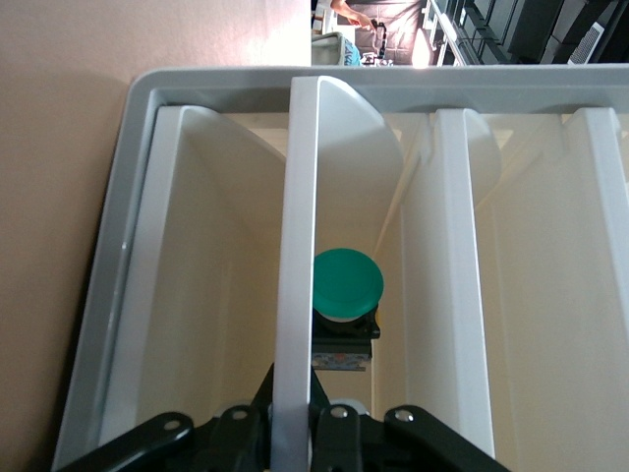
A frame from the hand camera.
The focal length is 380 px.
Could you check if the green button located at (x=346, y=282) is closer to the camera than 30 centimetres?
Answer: yes
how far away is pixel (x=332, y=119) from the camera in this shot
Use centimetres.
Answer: Pixel (x=332, y=119) has a depth from the camera of 18.3 centimetres.
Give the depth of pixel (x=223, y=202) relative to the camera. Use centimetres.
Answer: The distance between the lens and pixel (x=223, y=202) is 23.5 centimetres.
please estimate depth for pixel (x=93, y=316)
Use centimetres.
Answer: Measured from the camera, pixel (x=93, y=316) is 14.7 centimetres away.
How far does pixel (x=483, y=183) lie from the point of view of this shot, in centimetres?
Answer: The camera is separated from pixel (x=483, y=183) by 23.8 centimetres.
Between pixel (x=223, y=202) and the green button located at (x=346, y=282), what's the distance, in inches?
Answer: As the crow flies, pixel (x=223, y=202) to the green button located at (x=346, y=282) is 3.8 inches.
